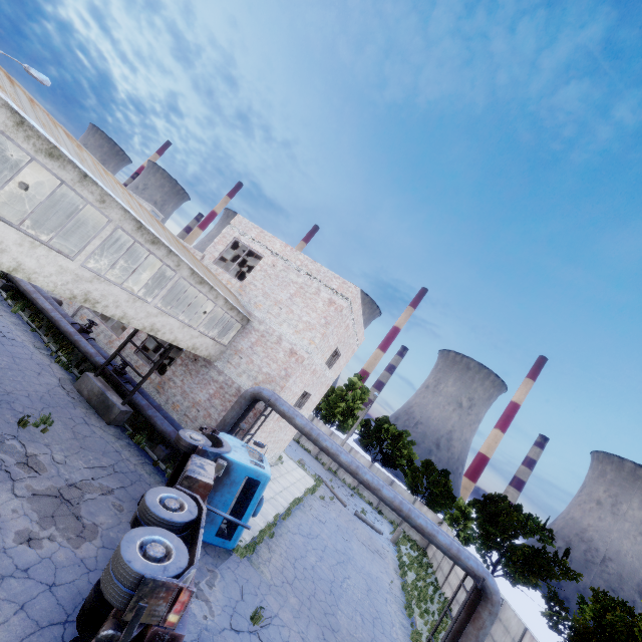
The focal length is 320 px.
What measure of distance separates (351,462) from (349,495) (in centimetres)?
2422

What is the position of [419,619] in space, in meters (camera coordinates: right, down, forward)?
(5.62, 16.97, 18.25)

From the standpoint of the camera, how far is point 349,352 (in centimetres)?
2550

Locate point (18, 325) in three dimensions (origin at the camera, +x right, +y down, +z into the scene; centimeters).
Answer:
(-1569, 23, 1666)

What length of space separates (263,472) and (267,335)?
7824mm

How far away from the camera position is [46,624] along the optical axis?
629cm

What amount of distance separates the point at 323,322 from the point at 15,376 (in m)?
13.3

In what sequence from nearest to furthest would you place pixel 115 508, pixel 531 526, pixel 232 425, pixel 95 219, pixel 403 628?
pixel 115 508 < pixel 232 425 < pixel 403 628 < pixel 95 219 < pixel 531 526

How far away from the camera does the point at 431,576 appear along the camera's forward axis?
2666 centimetres

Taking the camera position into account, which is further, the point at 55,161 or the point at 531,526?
the point at 531,526

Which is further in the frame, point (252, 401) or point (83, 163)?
point (252, 401)

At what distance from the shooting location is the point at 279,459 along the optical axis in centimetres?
2705

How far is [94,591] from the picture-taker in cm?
682

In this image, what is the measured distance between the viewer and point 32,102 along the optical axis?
24.0ft

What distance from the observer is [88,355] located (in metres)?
16.6

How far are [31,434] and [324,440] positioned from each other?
33.3ft

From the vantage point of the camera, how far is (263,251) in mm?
19578

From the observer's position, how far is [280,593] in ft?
39.2

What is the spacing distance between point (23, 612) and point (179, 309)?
13.8 metres

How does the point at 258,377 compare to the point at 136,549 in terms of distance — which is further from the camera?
the point at 258,377

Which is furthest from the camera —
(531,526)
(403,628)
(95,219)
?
(531,526)

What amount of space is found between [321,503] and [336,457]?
14445mm

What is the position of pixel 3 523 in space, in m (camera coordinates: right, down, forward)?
(-7.34, 4.68, 7.43)
